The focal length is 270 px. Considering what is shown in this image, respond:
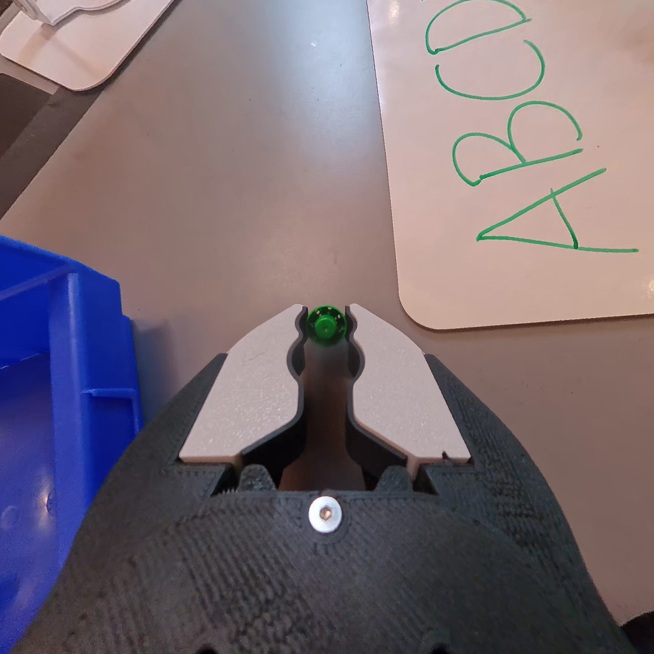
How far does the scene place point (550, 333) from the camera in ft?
0.433

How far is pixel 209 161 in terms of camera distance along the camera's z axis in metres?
0.194

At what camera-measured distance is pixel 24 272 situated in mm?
123

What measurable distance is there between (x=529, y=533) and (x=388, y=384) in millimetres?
43

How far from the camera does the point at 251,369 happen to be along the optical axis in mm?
88

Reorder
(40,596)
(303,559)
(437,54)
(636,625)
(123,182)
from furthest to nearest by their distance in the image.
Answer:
(123,182)
(437,54)
(40,596)
(636,625)
(303,559)

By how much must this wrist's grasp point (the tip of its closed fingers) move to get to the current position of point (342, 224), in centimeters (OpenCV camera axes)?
(1.0, -5.2, 2.0)

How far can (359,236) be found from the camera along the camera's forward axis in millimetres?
161

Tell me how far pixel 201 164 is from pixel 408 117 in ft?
0.470

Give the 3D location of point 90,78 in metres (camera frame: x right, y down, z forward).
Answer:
(-0.199, -0.209, 0.231)

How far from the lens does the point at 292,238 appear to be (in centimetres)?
16.9

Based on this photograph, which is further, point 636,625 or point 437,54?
point 437,54

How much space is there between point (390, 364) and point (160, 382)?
14.1cm

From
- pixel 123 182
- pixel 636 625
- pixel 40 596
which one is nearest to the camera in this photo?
pixel 636 625

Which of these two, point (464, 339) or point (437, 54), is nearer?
point (464, 339)

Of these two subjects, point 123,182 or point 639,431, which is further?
point 123,182

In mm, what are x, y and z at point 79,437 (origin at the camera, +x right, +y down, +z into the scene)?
(-96, 43, 107)

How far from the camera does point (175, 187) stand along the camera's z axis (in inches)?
7.64

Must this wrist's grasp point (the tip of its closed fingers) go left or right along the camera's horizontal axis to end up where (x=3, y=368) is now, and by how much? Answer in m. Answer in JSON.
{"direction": "left", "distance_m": 0.213}

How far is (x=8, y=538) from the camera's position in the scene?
15.4 cm

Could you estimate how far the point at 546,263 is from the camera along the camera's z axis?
139 millimetres

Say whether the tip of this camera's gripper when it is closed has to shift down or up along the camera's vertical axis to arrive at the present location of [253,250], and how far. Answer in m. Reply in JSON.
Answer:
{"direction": "up", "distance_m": 0.039}

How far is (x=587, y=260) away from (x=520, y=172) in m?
0.059

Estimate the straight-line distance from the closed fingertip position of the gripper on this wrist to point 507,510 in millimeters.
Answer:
107

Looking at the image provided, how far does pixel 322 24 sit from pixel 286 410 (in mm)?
279

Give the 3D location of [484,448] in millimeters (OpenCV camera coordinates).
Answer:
(38, 29, 66)

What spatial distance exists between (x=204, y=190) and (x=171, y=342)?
10.7 cm
